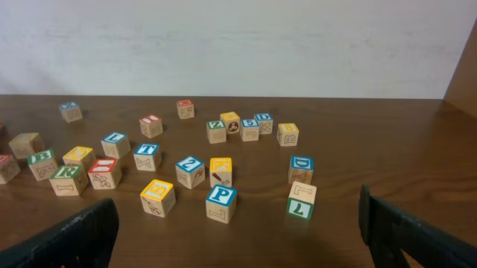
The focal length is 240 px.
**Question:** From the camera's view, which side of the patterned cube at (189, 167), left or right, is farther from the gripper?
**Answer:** left

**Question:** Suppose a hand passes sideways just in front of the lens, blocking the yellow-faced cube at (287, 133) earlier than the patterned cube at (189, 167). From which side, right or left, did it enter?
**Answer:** right

